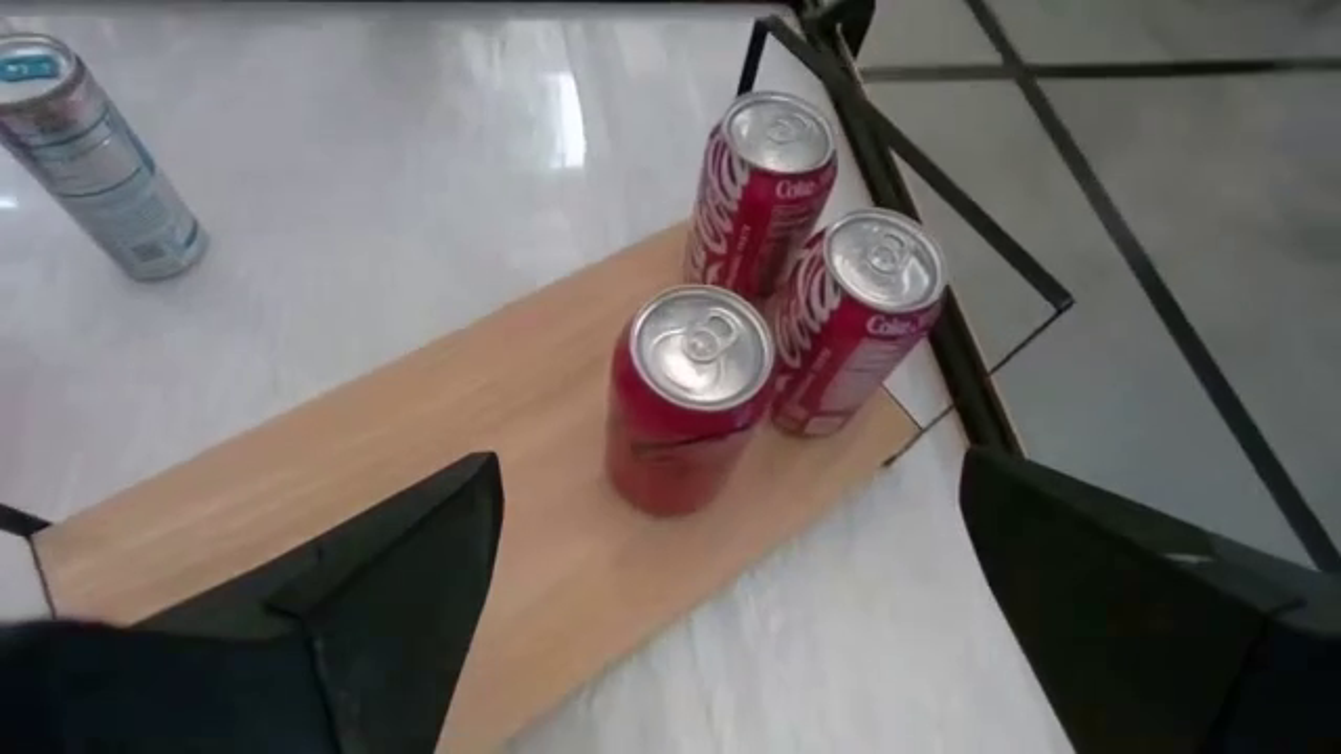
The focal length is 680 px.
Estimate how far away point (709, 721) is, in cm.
34.7
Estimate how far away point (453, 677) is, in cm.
8.8
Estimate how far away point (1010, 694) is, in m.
0.372
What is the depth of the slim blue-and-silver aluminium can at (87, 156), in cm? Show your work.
Real size ≈ 5.5 cm
Edge pixels: (45, 188), (128, 127)
Size in the image = √((128 − 45)² + (188 − 127)²) = 103 px
Distance from the camera = focal length × real size ÷ size in the image = 680 × 5.5 ÷ 103 = 36.3 cm
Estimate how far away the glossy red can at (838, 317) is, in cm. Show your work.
Real size ≈ 6.3 cm
Edge pixels: (788, 273), (893, 366)
Size in the image = √((893 − 788)² + (366 − 273)²) = 140 px
Distance from the camera = focal length × real size ÷ size in the image = 680 × 6.3 ÷ 140 = 30.6 cm
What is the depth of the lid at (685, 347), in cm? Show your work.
Real size ≈ 5.4 cm
Edge pixels: (631, 347), (772, 347)
Size in the image = 772 − 631 = 141 px
Distance from the camera = focal length × real size ÷ size in the image = 680 × 5.4 ÷ 141 = 26.0 cm
